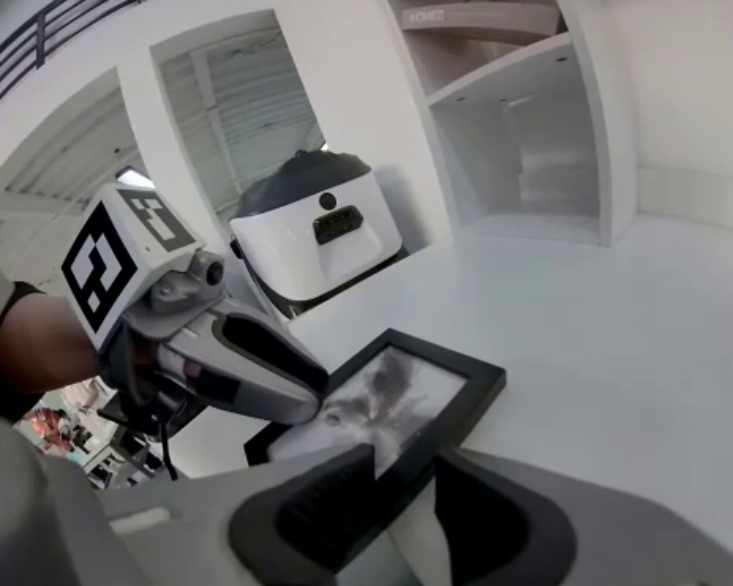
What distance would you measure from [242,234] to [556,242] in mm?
855

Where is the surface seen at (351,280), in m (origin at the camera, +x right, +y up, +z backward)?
(-0.052, 0.044, -0.829)

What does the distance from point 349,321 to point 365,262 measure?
0.549 metres

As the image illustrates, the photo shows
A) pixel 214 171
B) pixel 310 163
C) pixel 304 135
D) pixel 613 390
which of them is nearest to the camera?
pixel 613 390

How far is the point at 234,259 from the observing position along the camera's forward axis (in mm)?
1249

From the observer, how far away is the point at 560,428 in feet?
0.295

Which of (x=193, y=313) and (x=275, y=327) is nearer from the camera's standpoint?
(x=193, y=313)

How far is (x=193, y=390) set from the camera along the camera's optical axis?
0.396 ft

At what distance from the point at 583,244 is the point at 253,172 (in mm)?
5023

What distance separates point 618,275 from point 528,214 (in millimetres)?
267

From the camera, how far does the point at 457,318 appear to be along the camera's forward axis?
218 millimetres

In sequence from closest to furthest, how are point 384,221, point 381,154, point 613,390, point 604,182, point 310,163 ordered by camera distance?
point 613,390 → point 604,182 → point 310,163 → point 384,221 → point 381,154

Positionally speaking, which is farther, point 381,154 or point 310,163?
point 381,154

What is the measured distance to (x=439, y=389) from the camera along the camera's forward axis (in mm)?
131

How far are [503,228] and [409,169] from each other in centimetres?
64.7

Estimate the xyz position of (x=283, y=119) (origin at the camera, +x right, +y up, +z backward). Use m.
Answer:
(-1.313, 2.650, -3.279)

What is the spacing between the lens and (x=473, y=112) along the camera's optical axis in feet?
1.328

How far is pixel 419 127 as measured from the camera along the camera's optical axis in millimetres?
750

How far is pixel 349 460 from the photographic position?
8.3cm

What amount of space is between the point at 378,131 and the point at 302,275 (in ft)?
2.340

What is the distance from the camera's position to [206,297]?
165 millimetres

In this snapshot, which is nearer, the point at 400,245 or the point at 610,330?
the point at 610,330

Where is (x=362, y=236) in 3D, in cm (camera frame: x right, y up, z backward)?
(-1.5, 19.5, -82.3)
